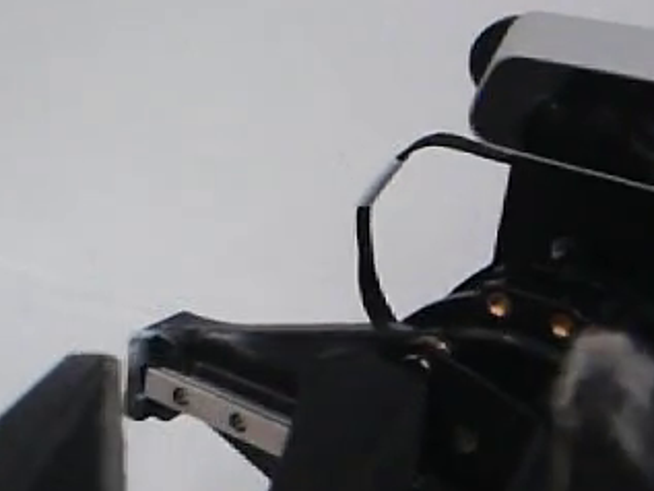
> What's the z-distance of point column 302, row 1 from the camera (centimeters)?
63.0 cm
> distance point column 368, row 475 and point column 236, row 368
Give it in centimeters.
6.0 cm
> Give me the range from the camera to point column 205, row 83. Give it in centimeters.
67.4 cm
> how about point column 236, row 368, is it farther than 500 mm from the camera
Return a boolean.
False
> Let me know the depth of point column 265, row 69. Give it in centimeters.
65.8 cm
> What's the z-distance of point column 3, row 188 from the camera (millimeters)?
751 mm
